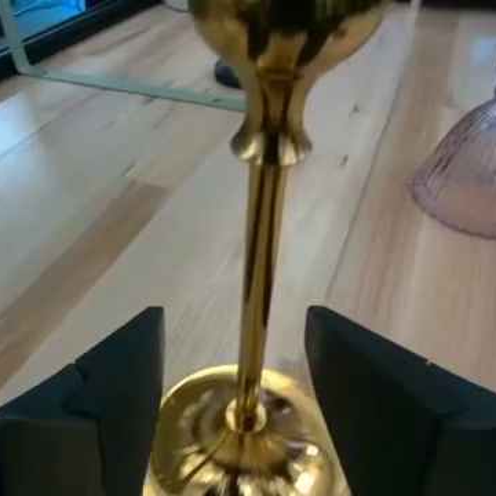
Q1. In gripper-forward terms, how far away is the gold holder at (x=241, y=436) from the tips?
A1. 8 millimeters

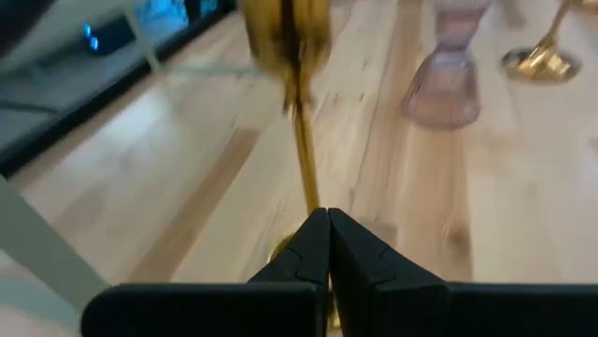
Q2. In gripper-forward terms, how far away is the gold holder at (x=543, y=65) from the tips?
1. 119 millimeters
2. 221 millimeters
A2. 2.

